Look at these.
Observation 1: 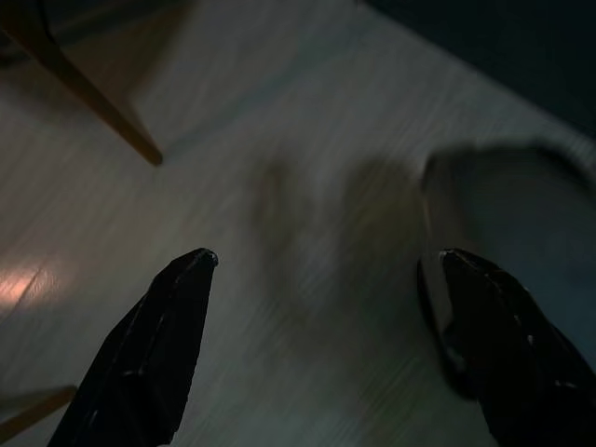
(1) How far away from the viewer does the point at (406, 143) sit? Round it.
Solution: Approximately 20 inches.
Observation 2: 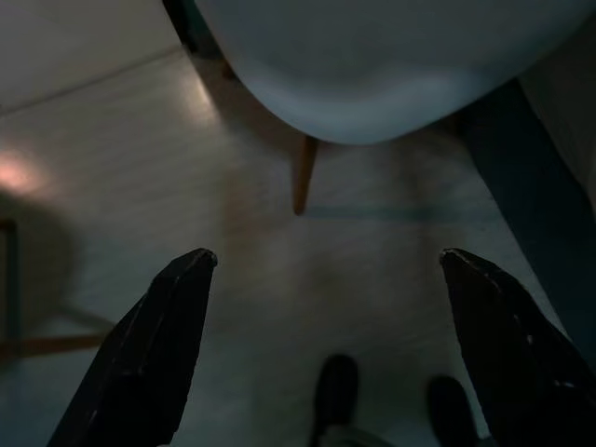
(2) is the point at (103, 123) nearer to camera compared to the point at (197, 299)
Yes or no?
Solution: no
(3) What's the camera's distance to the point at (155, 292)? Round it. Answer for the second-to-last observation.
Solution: I'd say 3 inches.
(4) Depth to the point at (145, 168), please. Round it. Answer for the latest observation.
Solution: Close to 33 inches.
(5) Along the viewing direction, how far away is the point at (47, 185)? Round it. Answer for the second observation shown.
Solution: About 34 inches.
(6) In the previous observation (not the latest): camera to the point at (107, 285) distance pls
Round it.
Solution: The point at (107, 285) sits about 19 inches away.
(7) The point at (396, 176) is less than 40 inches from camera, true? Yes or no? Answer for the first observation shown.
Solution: yes
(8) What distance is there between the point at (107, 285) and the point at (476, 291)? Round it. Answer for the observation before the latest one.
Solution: Approximately 19 inches.
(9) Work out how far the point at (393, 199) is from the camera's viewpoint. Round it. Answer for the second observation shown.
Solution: Approximately 31 inches.
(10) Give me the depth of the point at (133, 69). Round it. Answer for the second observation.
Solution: Maybe 37 inches.
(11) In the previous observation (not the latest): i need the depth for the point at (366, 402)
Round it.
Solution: It's roughly 17 inches from the lens.
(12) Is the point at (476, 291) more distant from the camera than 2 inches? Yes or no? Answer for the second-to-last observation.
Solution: yes
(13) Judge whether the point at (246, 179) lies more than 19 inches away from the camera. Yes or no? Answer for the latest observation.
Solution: yes
